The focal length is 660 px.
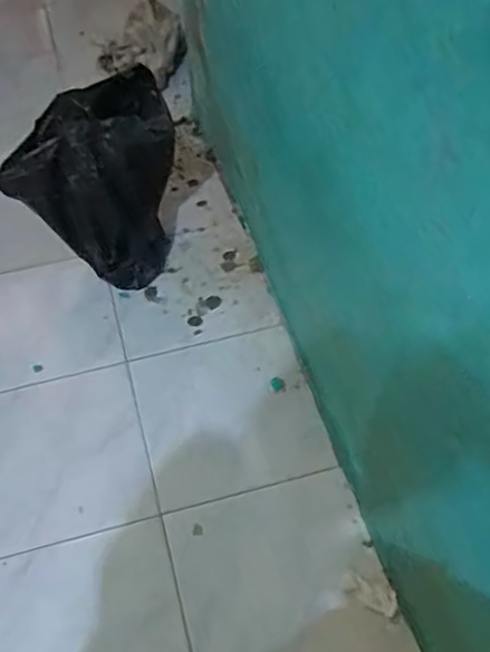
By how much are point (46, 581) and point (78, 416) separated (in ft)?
0.859

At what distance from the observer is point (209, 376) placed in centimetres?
111.6

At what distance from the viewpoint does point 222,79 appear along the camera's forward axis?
4.157 ft

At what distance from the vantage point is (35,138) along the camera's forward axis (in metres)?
1.093

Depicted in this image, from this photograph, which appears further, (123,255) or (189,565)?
(123,255)

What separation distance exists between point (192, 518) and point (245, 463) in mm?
117

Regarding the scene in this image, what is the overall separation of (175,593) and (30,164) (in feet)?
2.414

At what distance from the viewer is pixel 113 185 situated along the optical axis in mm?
1160

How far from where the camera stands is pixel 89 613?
35.19 inches

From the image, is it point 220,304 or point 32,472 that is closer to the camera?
point 32,472

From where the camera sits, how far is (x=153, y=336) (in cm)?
116.1

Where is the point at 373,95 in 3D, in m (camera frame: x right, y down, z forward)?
(0.164, -0.296, 0.864)

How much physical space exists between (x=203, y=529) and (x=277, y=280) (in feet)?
1.623

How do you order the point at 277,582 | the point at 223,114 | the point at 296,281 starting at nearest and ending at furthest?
1. the point at 277,582
2. the point at 296,281
3. the point at 223,114

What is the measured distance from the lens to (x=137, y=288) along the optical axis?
1.236m

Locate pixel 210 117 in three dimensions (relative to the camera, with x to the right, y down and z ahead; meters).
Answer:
(-0.071, -0.426, 1.364)

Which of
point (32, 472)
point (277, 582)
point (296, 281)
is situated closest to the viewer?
point (277, 582)

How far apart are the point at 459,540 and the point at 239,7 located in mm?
876

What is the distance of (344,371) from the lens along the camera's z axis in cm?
97.5

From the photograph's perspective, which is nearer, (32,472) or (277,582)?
(277,582)

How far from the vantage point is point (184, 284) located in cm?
124.0

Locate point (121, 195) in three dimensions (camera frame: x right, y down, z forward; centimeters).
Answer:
(-22.0, -23.1, 117.1)

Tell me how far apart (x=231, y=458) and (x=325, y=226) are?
408 millimetres
